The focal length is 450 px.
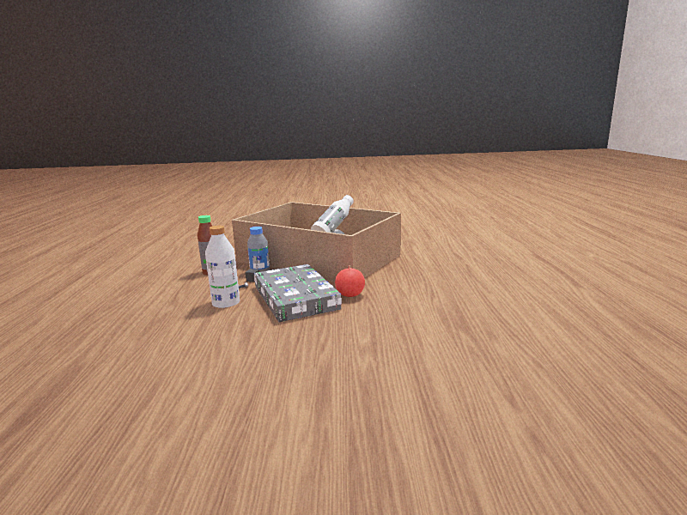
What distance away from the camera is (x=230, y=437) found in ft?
1.918

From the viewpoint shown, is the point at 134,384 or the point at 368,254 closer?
the point at 134,384

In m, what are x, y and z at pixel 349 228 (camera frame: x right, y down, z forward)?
(0.019, -0.085, 1.336)

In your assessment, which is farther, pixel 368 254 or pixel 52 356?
pixel 368 254

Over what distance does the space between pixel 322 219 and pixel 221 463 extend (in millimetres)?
721

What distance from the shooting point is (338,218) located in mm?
1189

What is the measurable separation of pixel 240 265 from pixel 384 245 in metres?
0.394

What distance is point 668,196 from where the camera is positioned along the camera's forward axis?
190.3 cm

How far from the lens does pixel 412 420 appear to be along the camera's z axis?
605mm

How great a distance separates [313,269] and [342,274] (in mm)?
113

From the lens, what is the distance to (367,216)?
129.3 cm

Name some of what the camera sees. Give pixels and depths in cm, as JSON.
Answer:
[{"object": "box", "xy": [296, 293], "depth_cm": 94.1}, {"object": "bottle", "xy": [258, 250], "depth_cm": 113.4}]

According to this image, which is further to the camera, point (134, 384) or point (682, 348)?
point (682, 348)

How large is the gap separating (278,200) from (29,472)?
1641 mm

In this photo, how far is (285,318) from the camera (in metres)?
0.897

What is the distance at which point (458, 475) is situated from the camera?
1.679 feet

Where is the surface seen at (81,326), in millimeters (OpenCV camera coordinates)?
(-525, 138, 906)

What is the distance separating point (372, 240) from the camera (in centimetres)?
111.7
